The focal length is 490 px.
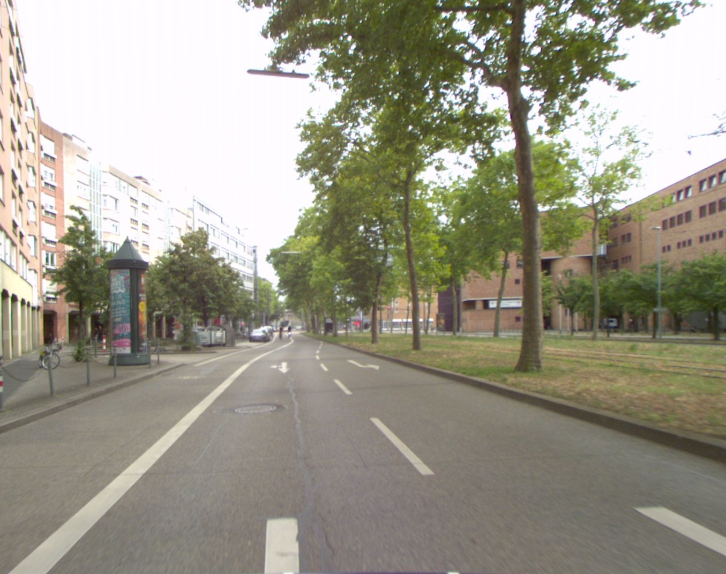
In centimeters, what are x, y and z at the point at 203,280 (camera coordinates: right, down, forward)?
(-1032, -46, 2983)

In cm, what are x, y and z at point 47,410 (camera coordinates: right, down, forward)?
(-653, 253, 899)

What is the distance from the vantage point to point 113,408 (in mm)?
9931

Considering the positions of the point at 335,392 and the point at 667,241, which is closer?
the point at 335,392

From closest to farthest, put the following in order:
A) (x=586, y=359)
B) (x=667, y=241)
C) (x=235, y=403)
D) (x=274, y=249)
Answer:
(x=235, y=403) < (x=586, y=359) < (x=274, y=249) < (x=667, y=241)

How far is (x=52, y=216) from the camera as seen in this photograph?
4320 centimetres

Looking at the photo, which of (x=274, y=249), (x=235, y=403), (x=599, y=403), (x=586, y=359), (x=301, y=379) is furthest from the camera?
(x=274, y=249)

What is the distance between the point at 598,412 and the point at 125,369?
1636cm

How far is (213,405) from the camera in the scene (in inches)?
395

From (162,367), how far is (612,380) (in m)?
15.5

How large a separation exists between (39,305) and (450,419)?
1491 inches

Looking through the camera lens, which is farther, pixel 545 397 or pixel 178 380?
pixel 178 380

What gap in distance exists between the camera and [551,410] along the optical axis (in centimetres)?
857

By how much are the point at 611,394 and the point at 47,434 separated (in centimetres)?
1038

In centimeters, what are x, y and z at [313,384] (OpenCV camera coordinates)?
(-152, 280, 1372)

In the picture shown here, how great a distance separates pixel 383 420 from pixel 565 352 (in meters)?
18.3

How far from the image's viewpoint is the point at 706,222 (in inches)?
2763

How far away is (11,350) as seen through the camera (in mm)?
21777

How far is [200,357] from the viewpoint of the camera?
86.2 ft

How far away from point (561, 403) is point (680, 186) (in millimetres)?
79302

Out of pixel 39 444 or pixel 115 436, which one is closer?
pixel 39 444

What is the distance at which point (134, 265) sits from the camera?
18.8 m

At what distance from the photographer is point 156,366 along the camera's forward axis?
19417 millimetres
